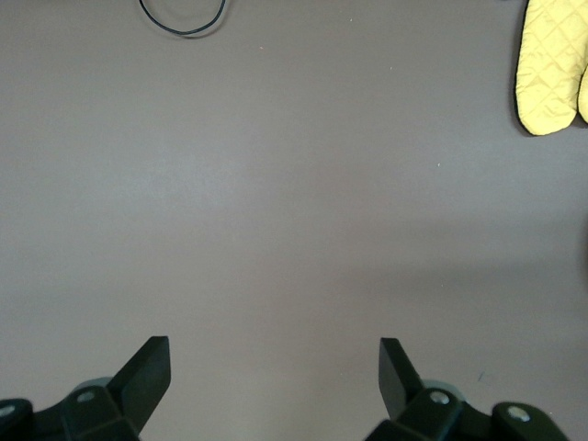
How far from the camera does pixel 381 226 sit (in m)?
0.608

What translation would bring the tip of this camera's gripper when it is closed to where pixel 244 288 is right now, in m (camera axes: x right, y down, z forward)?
(-0.080, 0.050, 0.457)

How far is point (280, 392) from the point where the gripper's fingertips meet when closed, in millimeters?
527

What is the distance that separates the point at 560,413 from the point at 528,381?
0.081m

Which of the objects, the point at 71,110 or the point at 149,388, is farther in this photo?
the point at 71,110

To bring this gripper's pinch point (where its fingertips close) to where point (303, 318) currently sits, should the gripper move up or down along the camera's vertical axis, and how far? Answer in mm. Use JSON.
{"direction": "down", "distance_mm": 102}

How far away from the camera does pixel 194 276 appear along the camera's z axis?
623 millimetres

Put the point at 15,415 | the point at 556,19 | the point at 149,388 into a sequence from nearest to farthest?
1. the point at 15,415
2. the point at 149,388
3. the point at 556,19

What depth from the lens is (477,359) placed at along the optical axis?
621 millimetres

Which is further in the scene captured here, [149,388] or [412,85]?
[412,85]

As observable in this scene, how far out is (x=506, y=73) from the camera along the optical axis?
1.920 feet

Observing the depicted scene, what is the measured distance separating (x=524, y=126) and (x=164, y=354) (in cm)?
65.6

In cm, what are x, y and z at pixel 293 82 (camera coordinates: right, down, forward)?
(-0.6, -23.8, 59.5)

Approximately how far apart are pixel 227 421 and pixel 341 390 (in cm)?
21.4

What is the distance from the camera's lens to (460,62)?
58.6 cm

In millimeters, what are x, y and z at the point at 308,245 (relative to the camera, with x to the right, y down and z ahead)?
(19, 37, 613)

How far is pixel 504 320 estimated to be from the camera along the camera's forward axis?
614mm

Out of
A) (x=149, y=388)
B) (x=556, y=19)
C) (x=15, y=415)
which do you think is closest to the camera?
(x=15, y=415)

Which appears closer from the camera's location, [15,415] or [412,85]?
[15,415]

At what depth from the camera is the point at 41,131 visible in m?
0.612

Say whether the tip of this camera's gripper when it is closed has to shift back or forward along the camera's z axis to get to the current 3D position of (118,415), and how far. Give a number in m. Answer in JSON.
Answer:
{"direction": "back", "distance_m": 0.065}

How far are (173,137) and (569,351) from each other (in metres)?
0.779

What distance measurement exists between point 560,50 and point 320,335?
614mm

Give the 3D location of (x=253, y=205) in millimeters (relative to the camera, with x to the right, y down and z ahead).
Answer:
(-75, -33, 611)

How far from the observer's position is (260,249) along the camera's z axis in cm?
61.6

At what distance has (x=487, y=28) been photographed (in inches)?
22.89

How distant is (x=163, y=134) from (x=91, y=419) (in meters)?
0.577
